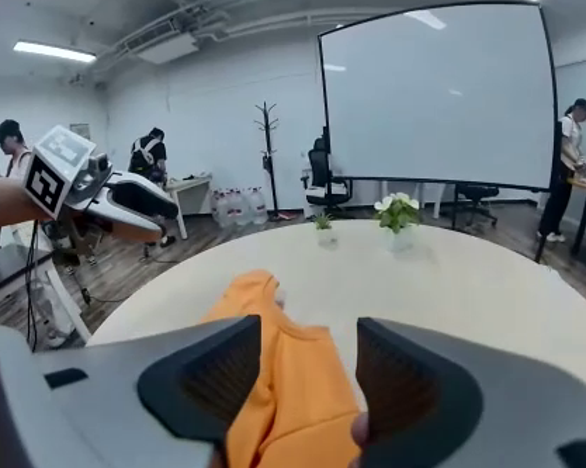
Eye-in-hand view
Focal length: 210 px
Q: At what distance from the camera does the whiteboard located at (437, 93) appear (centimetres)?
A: 74.2 cm.
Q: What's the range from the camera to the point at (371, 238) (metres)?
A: 0.618 m.
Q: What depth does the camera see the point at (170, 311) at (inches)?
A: 15.7 in.
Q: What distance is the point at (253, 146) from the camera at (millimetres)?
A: 3093 mm.
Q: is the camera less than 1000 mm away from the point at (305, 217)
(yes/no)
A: No.
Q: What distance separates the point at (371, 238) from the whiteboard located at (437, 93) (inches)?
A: 32.1 in.
